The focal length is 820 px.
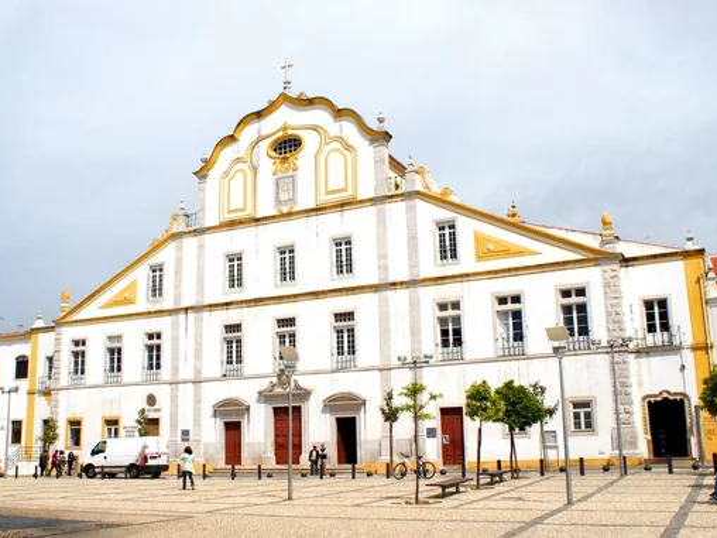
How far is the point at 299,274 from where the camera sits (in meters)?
36.4

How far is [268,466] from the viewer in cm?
3491

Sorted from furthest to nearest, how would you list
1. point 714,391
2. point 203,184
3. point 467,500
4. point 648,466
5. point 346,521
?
point 203,184 → point 648,466 → point 714,391 → point 467,500 → point 346,521

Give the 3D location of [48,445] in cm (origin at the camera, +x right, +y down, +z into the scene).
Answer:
(-1492, 850, 3912)

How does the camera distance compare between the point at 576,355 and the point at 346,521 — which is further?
the point at 576,355

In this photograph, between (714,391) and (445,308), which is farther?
(445,308)

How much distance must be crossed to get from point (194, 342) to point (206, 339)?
67 centimetres

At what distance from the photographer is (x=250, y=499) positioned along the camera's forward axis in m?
21.2

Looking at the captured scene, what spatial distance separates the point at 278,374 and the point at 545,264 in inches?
482

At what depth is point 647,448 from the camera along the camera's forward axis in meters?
29.9

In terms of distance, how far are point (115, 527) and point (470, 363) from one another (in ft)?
63.9

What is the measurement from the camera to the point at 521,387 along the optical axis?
87.4ft

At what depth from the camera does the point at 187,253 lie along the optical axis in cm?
3936

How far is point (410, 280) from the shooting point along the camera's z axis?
1337 inches

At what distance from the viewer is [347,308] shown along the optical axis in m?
34.9

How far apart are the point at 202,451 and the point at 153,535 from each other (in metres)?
23.8

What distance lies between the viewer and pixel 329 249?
118 ft

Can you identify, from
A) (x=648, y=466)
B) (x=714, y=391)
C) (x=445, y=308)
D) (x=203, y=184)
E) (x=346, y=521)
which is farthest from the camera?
(x=203, y=184)

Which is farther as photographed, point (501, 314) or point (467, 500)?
point (501, 314)

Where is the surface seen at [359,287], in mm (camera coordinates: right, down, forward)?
(28, 780, 34787)

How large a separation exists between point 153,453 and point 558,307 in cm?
1765

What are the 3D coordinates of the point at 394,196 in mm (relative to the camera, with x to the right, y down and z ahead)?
(1536, -3077, 34969)

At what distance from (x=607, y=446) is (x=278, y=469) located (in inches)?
529
